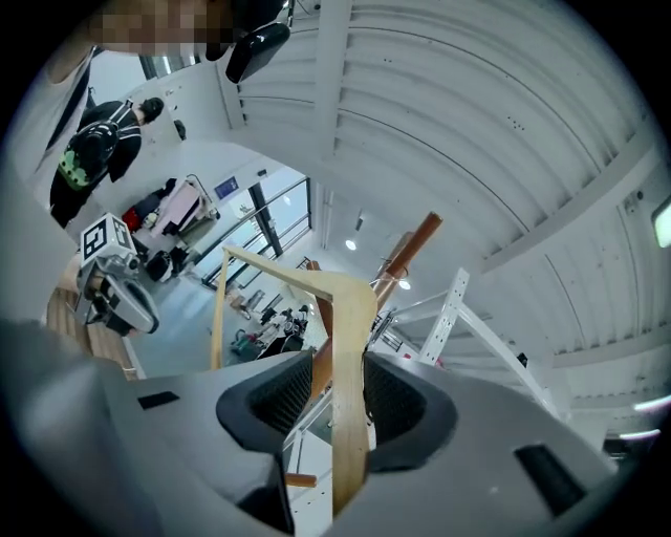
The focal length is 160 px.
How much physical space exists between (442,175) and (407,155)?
1.024 ft

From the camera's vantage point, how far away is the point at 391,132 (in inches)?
36.38

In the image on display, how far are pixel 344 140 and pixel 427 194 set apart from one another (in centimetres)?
88.5

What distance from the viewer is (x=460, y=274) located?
43.5 cm

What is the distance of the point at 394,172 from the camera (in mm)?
1166

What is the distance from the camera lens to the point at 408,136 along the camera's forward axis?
2.881 feet

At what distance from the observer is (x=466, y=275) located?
439mm

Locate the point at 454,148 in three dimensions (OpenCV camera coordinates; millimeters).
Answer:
(803, -844, 742)

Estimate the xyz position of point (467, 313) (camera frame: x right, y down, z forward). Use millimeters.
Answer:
(406, 120, 395)

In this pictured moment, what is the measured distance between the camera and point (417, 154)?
0.941 meters

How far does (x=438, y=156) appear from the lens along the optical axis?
85.5 cm

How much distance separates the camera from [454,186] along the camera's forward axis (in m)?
0.930

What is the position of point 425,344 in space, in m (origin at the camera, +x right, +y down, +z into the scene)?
(0.236, 0.185, 0.362)

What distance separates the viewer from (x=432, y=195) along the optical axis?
1.102 m
